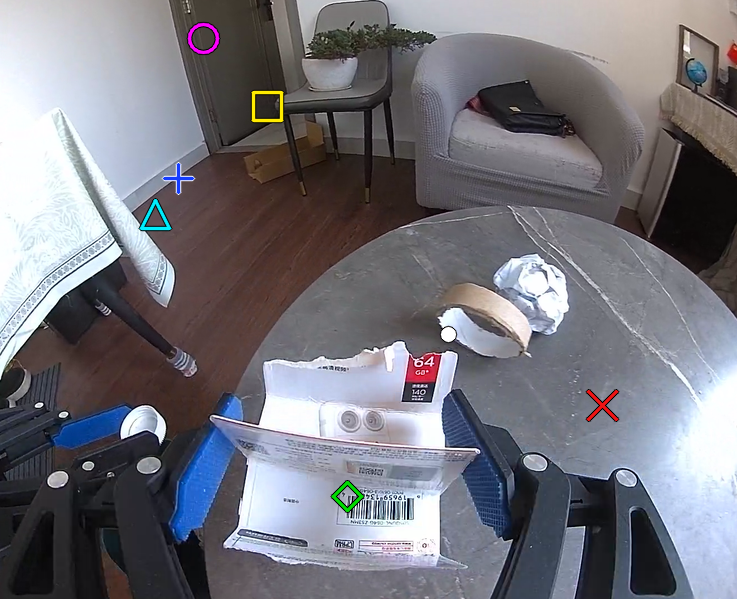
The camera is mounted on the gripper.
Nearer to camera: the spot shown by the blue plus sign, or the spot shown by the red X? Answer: The spot shown by the red X
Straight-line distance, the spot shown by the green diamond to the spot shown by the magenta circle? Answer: About 2.5 meters
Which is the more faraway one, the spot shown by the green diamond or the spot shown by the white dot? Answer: The spot shown by the white dot
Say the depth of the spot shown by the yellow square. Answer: About 2.3 meters
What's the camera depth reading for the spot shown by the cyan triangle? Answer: About 1.5 meters
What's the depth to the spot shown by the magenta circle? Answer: About 1.5 meters
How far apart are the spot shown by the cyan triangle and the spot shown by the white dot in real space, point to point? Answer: About 1.8 meters
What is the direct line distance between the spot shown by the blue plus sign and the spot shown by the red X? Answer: About 2.3 meters
